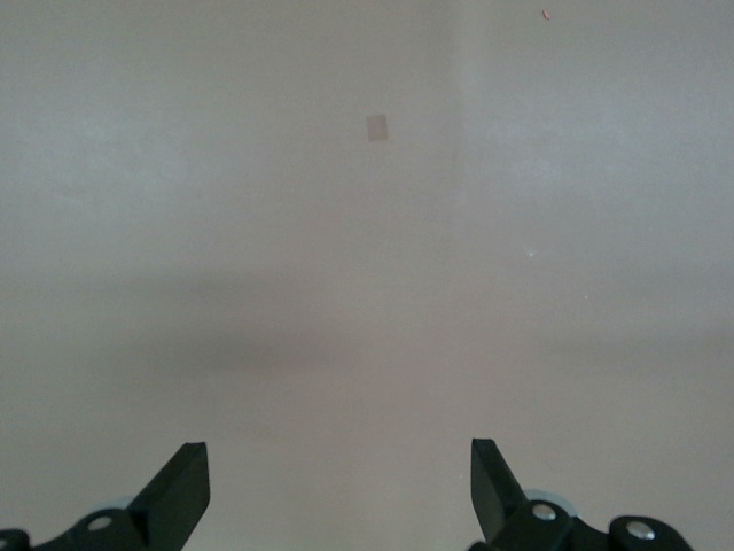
<question>Give me the range from the camera to the spot at pixel (x=29, y=276).
[A] 0.573 meters
[B] 0.809 meters</question>
<answer>A</answer>
<question>Please report the distance between the lens and the spot at pixel (x=689, y=29).
[A] 0.506 meters
[B] 0.794 meters
[C] 0.205 meters
[D] 0.322 meters</question>
<answer>A</answer>
<question>What's the distance from my viewpoint to the spot at pixel (x=395, y=502)?
[A] 0.621 meters
[B] 0.337 meters
[C] 1.143 meters</question>
<answer>A</answer>
<question>Of the two, the spot at pixel (x=233, y=513) and the spot at pixel (x=522, y=18), which is closest to the camera?
[A] the spot at pixel (x=522, y=18)
[B] the spot at pixel (x=233, y=513)</question>
<answer>A</answer>
<question>What's the distance from my viewpoint to the spot at pixel (x=171, y=524)?
[A] 0.208 meters
[B] 0.123 meters
[C] 0.350 meters</question>
<answer>B</answer>
<question>Given 1 meter, is the spot at pixel (x=346, y=292) nearer the camera than that?
[A] Yes
[B] No</question>
<answer>A</answer>
<question>Find the real distance, not the image one, between the spot at pixel (x=29, y=276) and the spot at pixel (x=522, y=18).
[A] 0.451 meters
[B] 1.051 meters
[C] 0.689 meters
[D] 1.603 meters</question>
<answer>C</answer>
